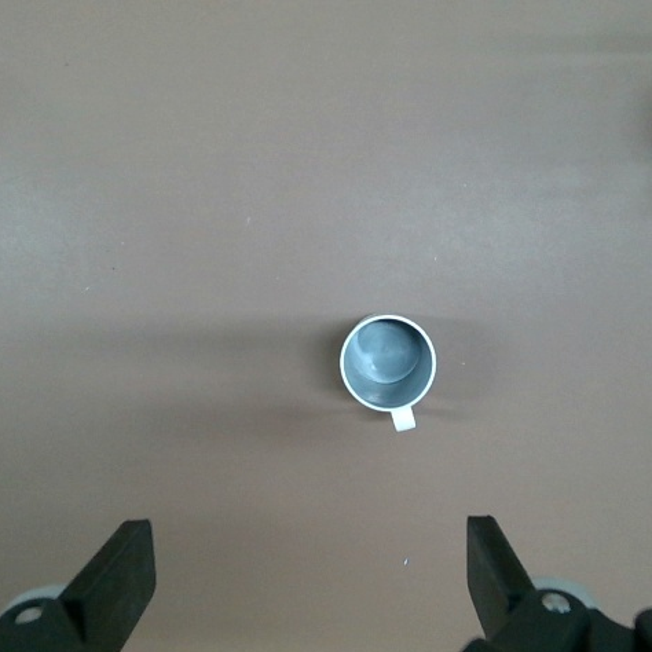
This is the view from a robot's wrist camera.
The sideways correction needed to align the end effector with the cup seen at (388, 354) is 2.2 in right.
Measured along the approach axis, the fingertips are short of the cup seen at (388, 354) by 15.2 in.
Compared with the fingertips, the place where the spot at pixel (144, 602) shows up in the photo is lower.
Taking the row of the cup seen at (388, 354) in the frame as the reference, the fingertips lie below it.
